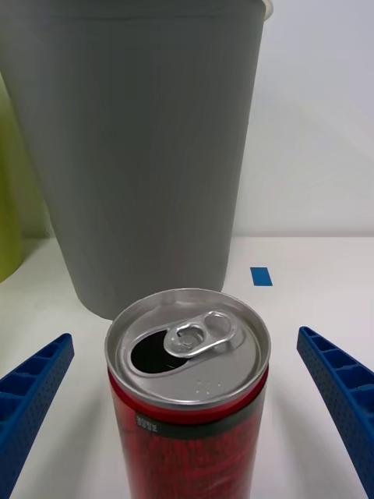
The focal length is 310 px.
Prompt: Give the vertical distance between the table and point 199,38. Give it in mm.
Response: about 203 millimetres

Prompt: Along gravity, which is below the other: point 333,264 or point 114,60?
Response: point 333,264

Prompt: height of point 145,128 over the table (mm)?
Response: about 158 millimetres

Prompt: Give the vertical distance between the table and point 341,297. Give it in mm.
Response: about 0 millimetres

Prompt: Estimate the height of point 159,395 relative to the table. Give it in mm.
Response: about 105 millimetres

